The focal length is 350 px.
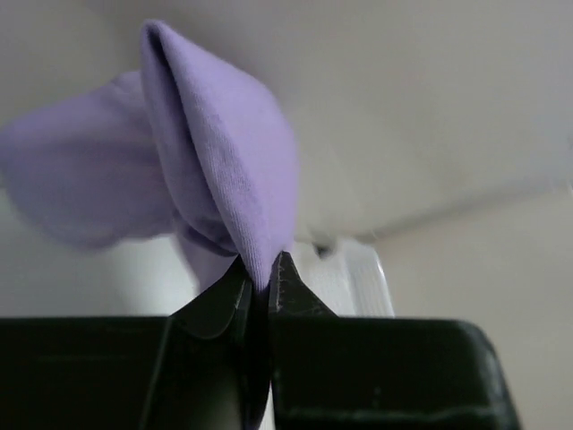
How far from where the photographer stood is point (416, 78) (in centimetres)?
33.8

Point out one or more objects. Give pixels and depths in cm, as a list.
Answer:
- lavender t-shirt (224,170): 11.6 cm

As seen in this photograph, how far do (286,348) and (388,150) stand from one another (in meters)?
0.482

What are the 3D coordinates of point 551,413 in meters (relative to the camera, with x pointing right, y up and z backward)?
(0.545, -0.390, -0.699)

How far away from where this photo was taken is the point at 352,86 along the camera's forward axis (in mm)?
332

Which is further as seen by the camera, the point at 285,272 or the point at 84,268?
the point at 84,268

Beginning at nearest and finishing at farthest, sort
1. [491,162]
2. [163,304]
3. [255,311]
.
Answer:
1. [255,311]
2. [163,304]
3. [491,162]

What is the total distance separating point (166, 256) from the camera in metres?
0.459

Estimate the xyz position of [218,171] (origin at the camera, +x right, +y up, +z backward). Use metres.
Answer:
(-0.020, 0.015, -0.115)

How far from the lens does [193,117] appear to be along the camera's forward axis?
11.6cm

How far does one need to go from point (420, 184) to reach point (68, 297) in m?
0.558

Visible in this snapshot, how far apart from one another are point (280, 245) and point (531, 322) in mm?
829

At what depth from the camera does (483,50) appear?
1.049 ft

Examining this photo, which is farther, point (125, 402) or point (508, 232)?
point (508, 232)

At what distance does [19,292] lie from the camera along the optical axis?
12.12 inches

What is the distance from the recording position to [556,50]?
1.132 feet

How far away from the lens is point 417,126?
429 millimetres

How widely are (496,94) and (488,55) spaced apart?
8.6 cm
